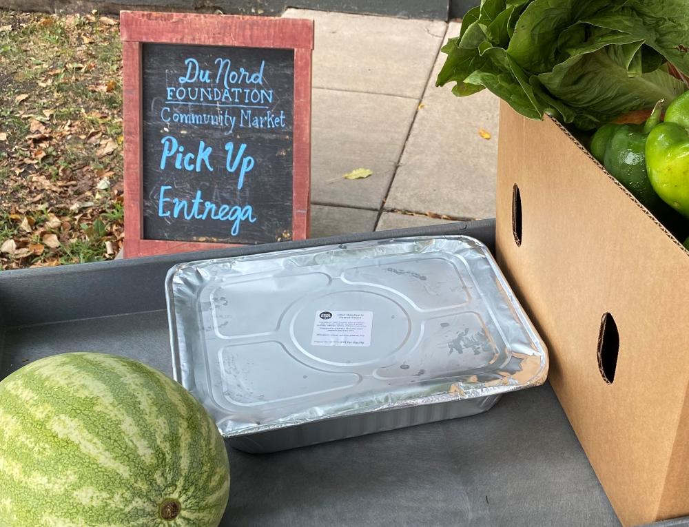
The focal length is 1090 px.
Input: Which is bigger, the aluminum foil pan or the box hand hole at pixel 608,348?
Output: aluminum foil pan
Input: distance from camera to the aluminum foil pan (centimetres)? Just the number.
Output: 156
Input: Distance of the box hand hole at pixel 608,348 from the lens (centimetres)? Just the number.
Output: 140
